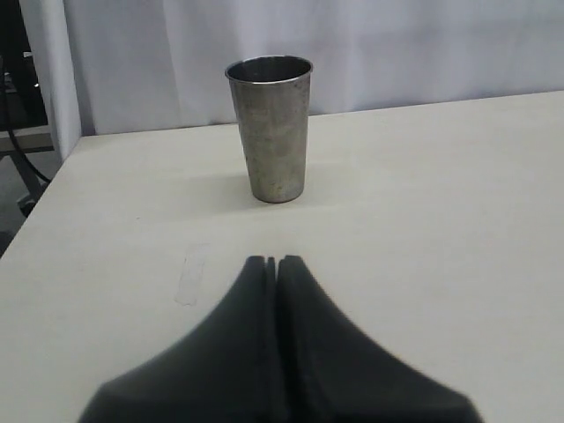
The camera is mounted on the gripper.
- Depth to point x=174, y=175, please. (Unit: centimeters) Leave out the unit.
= 56.4
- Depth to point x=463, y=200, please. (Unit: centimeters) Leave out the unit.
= 47.8
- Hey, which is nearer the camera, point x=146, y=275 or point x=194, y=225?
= point x=146, y=275
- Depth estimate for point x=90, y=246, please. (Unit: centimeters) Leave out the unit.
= 45.0
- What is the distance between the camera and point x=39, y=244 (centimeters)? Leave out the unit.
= 45.7
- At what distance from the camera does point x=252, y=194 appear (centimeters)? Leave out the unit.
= 51.4
